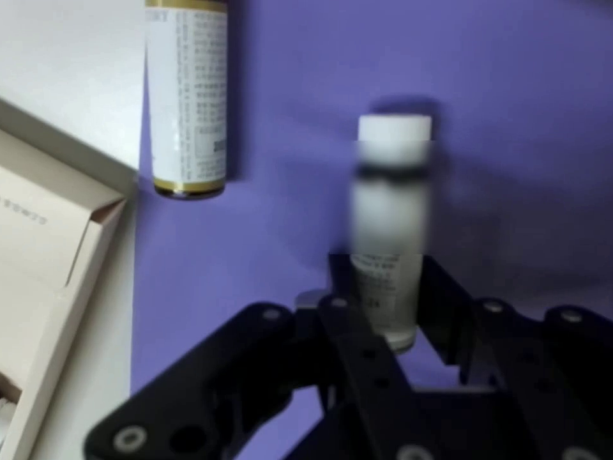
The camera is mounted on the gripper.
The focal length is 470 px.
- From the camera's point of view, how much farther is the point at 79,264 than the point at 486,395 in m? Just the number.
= 0.059
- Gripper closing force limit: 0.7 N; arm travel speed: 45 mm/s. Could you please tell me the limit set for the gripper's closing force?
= 0.7 N
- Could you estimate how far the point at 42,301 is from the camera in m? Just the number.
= 0.191
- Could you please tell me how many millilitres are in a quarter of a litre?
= 250 millilitres
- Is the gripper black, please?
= Yes, it is black.
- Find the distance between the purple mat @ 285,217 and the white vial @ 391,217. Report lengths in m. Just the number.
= 0.043
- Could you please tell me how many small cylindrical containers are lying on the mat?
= There are two small cylindrical containers on the mat.
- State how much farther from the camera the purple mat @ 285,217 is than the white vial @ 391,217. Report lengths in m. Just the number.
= 0.026
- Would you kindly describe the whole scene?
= A black gripper reaches in from the bottom around a small white cylindrical container on a purple surface. Another labelled container with gold-coloured bands lies at the upper left, and part of an open, pale box is visible at the left edge.
